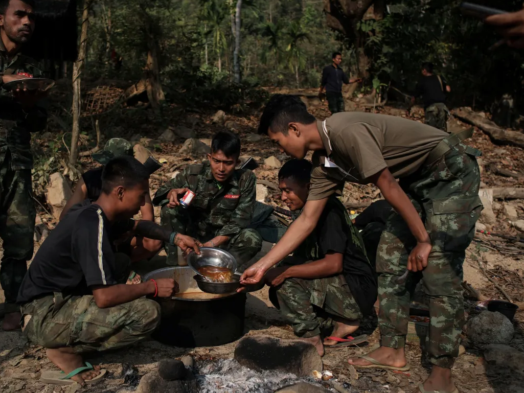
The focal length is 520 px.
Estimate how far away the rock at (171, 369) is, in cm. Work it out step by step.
Opposite edges: (157, 369), (186, 369)
Actual size: about 16.9 cm
Size in the image = 186 - 157 = 29 px
Distance from the camera = focal length * actual size / size in the image = 520 * 16.9 / 29 = 303.0 cm
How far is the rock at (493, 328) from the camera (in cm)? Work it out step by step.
Opposite edges: (465, 328), (514, 328)
Actual size: about 37.2 cm
Size in the image = 514 - 465 = 49 px
Distance from the camera = focal length * actual size / size in the image = 520 * 37.2 / 49 = 394.8 cm
